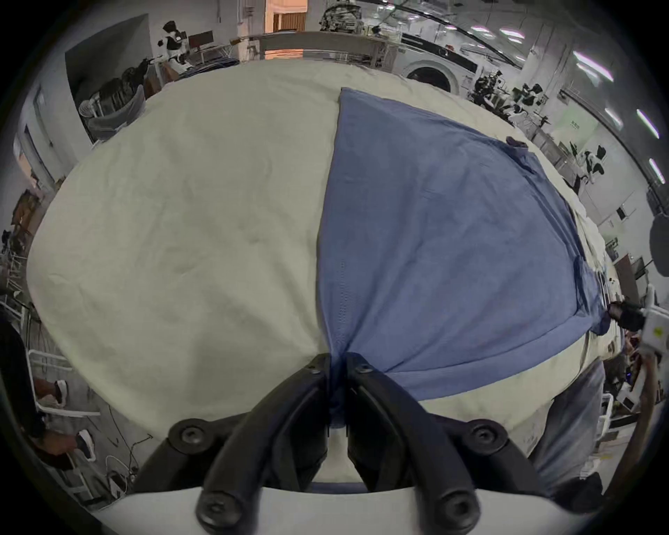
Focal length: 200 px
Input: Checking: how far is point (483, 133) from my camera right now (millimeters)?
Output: 335 millimeters
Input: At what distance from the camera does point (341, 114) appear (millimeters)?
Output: 231 millimeters
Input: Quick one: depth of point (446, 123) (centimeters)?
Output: 29.3 centimeters
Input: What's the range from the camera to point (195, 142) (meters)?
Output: 0.177 meters
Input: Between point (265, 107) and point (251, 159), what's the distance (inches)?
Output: 5.6 inches
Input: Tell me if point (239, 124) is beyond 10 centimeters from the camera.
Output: Yes
